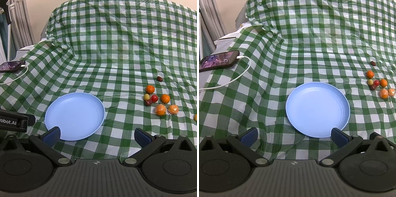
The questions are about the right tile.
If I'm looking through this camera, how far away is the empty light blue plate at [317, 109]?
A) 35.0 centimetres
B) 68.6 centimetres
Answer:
A
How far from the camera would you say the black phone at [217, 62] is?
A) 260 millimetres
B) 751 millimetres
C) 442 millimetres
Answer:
A
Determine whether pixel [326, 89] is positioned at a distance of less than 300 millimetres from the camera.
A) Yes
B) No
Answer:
B
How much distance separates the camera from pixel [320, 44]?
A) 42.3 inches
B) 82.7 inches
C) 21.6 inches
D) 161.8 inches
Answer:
C
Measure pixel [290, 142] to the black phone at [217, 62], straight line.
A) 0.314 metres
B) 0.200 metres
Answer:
A
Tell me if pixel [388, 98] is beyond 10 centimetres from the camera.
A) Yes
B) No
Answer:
A
